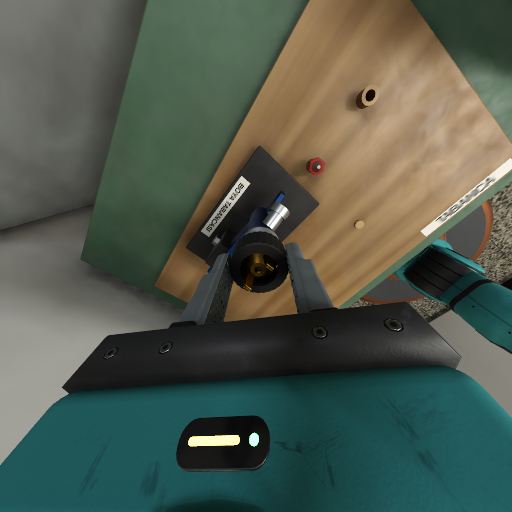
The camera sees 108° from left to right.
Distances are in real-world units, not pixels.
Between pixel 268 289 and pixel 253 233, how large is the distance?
0.150 feet

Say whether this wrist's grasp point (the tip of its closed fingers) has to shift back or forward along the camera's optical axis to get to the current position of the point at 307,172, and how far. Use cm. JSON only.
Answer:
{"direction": "forward", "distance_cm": 11.6}

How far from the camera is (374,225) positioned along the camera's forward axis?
0.990 feet

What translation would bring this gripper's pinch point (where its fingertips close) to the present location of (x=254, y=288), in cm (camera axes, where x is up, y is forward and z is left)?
(-2.4, -0.6, 0.4)

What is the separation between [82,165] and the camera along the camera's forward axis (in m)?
0.432

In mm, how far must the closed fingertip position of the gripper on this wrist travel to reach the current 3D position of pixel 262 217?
70

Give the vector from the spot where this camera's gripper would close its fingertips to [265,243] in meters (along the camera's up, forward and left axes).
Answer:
(0.011, -0.024, -0.004)

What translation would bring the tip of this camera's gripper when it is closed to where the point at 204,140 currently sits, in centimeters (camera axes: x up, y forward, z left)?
(16.8, 11.2, 7.6)

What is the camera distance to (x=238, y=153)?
260 millimetres

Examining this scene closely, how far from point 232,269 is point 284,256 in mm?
40

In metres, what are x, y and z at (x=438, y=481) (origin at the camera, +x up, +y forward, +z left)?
(-0.035, 0.028, -0.028)

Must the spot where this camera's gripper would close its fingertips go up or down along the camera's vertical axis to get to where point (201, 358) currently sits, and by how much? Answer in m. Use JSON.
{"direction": "down", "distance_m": 0.029}

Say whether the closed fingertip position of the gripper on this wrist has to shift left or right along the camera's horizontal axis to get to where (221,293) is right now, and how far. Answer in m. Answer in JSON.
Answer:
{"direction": "left", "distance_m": 0.024}

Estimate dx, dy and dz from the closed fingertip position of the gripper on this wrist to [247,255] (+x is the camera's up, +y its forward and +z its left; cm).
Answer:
(0.3, -2.0, 0.9)

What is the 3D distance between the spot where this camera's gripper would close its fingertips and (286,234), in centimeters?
16.1

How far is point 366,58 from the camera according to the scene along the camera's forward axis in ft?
0.690

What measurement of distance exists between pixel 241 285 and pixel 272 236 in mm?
46

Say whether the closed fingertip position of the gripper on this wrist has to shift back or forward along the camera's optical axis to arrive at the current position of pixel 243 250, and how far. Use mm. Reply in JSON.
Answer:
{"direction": "back", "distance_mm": 21}

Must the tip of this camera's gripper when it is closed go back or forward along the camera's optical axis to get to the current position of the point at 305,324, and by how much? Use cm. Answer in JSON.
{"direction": "back", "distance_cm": 9.3}

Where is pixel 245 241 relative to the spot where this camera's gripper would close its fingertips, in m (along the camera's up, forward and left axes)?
(0.013, -0.016, 0.010)
